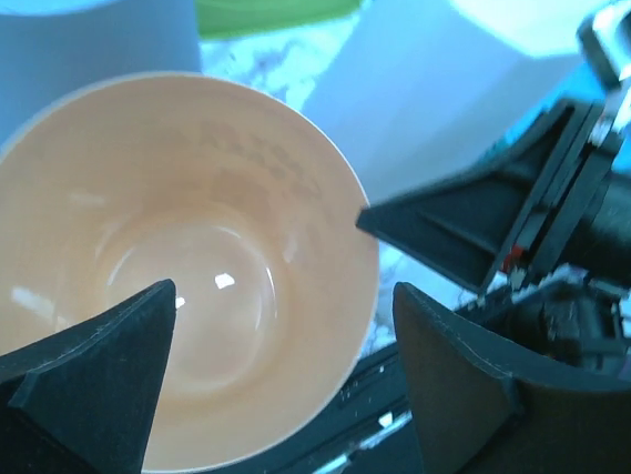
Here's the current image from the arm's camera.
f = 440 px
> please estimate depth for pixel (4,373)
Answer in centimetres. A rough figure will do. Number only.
7
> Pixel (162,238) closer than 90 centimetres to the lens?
yes
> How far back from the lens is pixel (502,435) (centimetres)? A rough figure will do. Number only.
7
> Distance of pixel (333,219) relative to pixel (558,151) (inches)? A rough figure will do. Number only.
6
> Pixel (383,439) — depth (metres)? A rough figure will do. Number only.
0.49
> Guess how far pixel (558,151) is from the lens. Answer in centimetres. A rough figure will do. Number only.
20
